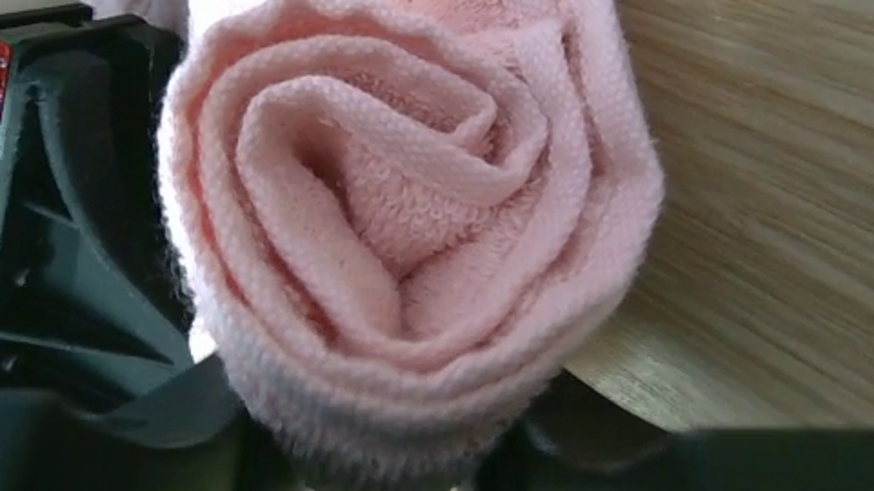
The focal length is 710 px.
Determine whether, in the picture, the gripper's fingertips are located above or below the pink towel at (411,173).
below
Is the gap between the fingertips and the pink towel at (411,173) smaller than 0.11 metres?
yes
